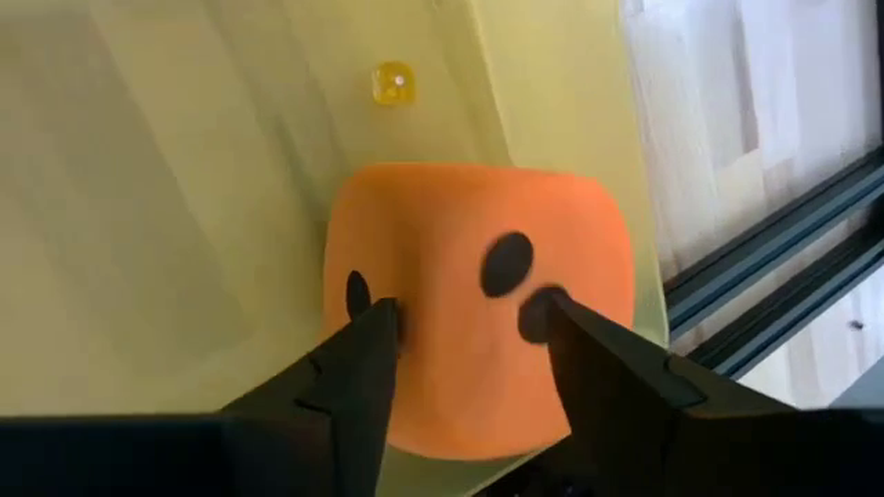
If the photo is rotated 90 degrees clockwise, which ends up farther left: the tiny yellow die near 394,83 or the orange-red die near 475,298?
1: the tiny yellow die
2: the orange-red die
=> 2
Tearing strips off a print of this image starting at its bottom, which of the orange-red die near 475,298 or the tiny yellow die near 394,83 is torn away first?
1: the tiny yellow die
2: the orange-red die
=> 2
